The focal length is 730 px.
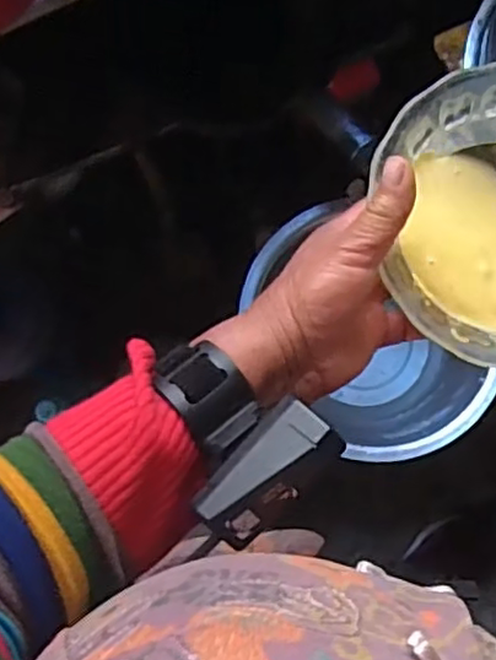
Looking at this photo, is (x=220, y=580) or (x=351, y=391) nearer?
(x=220, y=580)

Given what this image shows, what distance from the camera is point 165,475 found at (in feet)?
1.081

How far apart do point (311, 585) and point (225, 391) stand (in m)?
0.105

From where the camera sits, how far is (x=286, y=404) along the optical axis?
335 mm

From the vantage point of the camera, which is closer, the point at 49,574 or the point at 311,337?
the point at 49,574

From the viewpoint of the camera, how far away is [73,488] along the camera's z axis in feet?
1.020

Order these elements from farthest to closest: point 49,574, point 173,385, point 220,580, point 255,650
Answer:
point 173,385 > point 49,574 > point 220,580 > point 255,650

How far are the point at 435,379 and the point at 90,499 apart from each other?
0.625 metres

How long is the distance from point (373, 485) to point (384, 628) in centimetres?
96.7

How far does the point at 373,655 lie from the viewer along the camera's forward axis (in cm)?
22.7

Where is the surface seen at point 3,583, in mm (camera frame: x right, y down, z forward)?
(-99, 103, 296)

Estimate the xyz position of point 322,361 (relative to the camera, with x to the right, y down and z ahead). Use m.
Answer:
(0.038, 0.016, 0.368)

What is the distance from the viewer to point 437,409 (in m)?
0.823

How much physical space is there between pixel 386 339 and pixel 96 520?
0.668 ft

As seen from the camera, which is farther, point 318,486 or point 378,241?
point 318,486

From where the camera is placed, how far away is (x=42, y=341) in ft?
3.259

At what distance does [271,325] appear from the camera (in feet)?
1.175

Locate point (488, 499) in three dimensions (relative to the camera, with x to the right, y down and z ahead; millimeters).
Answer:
(386, 273, 1156)

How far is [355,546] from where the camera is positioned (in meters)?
1.166

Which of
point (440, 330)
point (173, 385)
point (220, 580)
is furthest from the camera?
point (440, 330)

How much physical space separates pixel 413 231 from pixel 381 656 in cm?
23.4

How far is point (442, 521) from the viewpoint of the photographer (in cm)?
117.4
